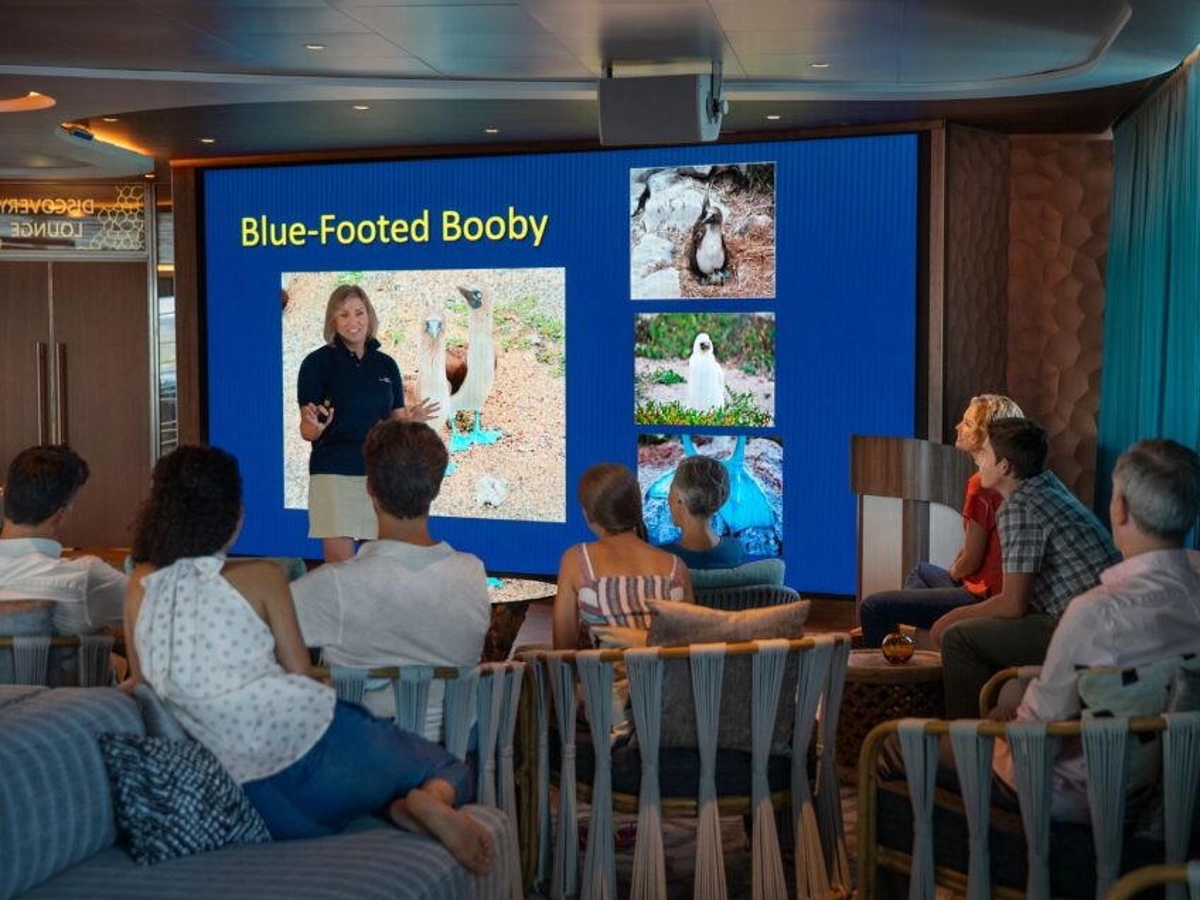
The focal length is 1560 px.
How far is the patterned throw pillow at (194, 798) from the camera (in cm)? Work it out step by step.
Opposite edges: (117, 829), (268, 830)
Actual size: about 30.5 cm
Size in the image = sqrt((268 - 117)^2 + (830 - 829)^2) = 151 px
Depth = focal length * actual size / size in the image = 1560 * 30.5 / 151 = 315.1 cm
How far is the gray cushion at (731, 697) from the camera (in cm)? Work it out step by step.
Opposite edges: (661, 704), (795, 704)
Actual size: about 35.6 cm
Size in the image = 795 - 661 = 134 px
Depth = focal length * actual size / size in the image = 1560 * 35.6 / 134 = 414.4 cm
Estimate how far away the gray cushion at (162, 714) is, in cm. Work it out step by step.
Opposite edges: (136, 685), (184, 740)
Actual size: about 15.6 cm
Size in the image = sqrt((184 - 136)^2 + (740 - 685)^2) = 73 px
Depth = focal length * actual size / size in the image = 1560 * 15.6 / 73 = 333.4 cm
